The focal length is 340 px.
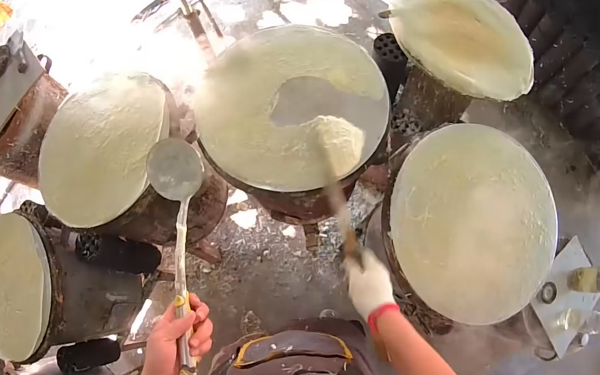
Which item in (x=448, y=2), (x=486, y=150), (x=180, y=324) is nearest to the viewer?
(x=180, y=324)

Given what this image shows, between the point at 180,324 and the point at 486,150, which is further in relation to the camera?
the point at 486,150

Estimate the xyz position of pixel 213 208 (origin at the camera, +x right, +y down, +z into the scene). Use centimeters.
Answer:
(-26.3, 6.4, 102.3)

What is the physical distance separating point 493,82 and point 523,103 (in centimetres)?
126.4

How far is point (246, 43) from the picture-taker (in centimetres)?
71.0

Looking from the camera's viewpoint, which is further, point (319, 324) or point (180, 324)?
point (319, 324)

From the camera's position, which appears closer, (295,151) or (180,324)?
(180,324)

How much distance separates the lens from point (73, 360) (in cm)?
79.1

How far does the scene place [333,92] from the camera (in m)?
0.682

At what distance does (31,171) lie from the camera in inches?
32.30

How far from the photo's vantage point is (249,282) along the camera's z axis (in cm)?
142.6

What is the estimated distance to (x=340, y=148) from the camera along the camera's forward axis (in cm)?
61.9

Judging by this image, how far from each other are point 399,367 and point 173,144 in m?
0.478

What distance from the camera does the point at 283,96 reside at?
681mm

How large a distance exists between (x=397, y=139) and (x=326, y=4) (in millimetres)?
1276

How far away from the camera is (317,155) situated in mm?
638

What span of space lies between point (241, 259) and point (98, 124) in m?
0.885

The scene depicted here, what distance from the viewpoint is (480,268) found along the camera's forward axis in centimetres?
57.3

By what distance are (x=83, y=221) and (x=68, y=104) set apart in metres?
0.344

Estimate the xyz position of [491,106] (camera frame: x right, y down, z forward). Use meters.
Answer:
(0.993, -0.434, 1.542)

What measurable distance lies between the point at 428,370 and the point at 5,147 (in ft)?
3.597

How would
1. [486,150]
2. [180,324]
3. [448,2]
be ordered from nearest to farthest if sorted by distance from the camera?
[180,324] < [486,150] < [448,2]

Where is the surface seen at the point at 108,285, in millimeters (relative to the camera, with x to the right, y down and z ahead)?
(-569, 284, 875)
